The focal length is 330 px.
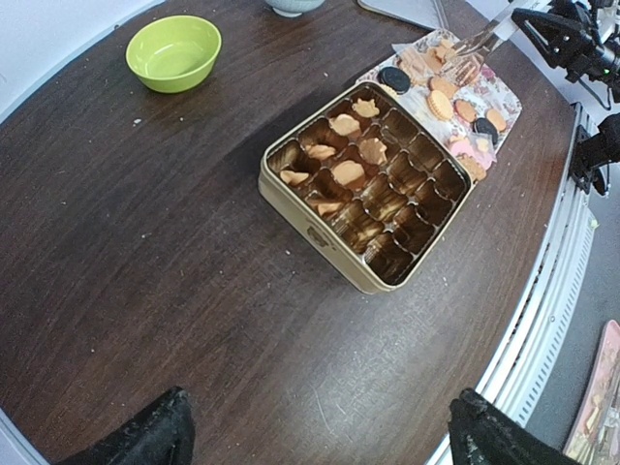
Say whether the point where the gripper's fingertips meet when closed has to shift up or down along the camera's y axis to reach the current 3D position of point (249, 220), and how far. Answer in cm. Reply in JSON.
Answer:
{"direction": "up", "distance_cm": 7.6}

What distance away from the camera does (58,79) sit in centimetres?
31.0

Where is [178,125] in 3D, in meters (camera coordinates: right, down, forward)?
(-0.162, -0.136, 0.338)

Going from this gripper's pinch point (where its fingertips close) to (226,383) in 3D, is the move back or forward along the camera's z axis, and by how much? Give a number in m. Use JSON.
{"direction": "forward", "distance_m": 0.197}

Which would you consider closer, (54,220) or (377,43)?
(54,220)

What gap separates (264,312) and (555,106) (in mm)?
741

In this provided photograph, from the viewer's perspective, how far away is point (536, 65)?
0.586 m

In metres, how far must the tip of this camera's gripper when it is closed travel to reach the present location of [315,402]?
0.240

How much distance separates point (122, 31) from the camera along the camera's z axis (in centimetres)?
34.9

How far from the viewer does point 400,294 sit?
14.04 inches

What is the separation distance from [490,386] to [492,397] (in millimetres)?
18

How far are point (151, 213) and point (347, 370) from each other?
0.860 ft

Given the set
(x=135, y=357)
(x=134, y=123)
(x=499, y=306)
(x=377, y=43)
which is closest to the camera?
(x=135, y=357)

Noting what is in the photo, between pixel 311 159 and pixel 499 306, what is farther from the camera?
pixel 499 306

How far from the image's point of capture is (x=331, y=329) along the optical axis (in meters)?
0.329

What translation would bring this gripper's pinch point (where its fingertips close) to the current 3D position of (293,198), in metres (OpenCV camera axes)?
(-0.024, -0.093, 0.200)

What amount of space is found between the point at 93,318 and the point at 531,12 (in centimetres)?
55.6

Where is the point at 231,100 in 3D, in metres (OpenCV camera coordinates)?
(-0.106, -0.173, 0.362)

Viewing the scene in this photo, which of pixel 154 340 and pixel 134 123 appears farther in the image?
pixel 134 123

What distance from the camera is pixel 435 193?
1.135 feet

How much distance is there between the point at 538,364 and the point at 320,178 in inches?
16.12

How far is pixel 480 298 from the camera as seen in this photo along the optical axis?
1.257 ft

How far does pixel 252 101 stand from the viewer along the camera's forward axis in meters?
0.368

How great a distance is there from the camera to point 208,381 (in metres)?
0.286

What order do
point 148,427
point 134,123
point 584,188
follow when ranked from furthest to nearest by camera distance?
point 584,188 > point 134,123 > point 148,427

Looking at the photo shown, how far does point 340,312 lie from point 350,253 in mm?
78

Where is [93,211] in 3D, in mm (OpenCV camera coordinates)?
(-241, -33, 293)
